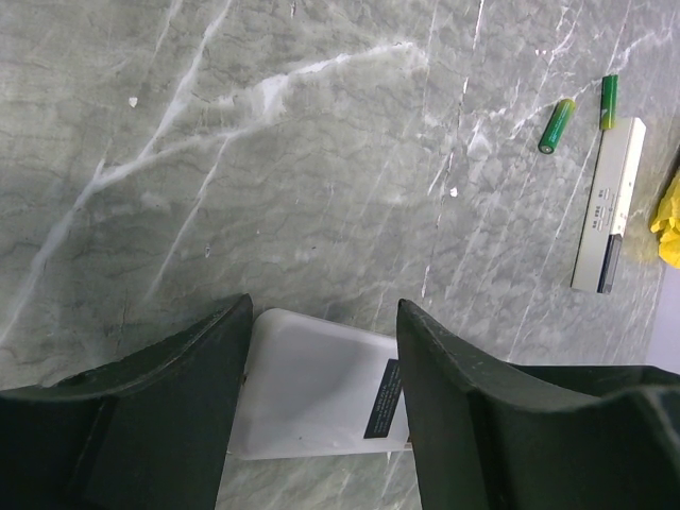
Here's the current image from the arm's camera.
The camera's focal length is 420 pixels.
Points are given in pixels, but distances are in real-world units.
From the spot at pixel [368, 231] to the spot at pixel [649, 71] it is 0.424 m.
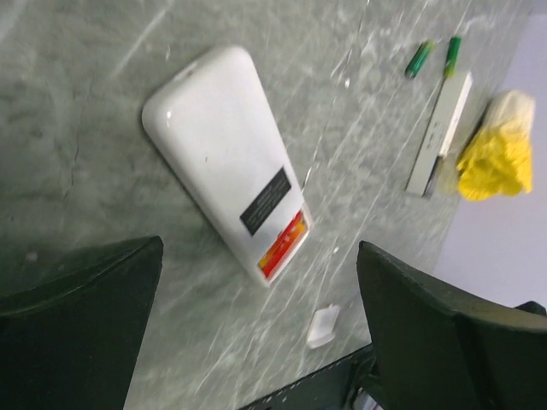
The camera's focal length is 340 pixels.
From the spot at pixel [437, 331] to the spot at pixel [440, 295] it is 0.012 m.
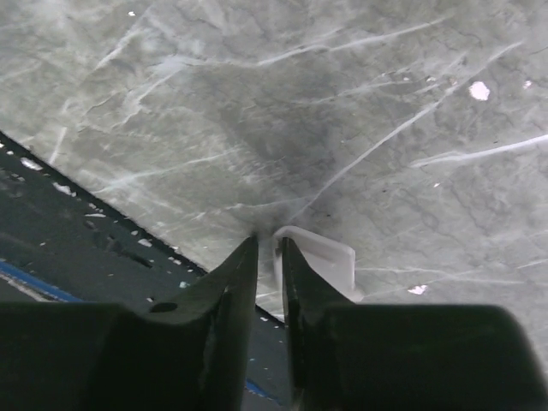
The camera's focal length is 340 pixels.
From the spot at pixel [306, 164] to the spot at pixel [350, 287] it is 0.077 m.
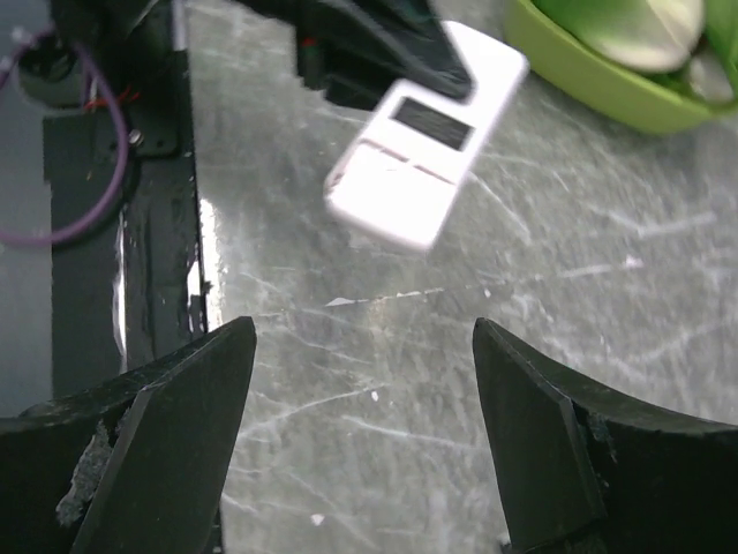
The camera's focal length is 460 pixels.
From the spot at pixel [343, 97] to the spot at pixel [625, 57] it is 0.307 m.
